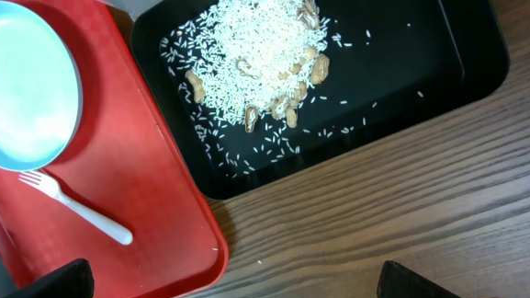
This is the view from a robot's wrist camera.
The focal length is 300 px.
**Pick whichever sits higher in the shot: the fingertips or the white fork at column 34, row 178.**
the white fork at column 34, row 178

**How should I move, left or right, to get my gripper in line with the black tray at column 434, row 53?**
right

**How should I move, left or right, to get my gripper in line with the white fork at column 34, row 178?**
left

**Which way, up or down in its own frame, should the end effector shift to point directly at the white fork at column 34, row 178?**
down

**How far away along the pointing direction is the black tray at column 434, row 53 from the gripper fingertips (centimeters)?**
20.6 cm

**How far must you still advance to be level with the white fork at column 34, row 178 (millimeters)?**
252 mm

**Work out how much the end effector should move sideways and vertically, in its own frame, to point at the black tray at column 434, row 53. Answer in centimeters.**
17.5 cm to the right / 5.2 cm up

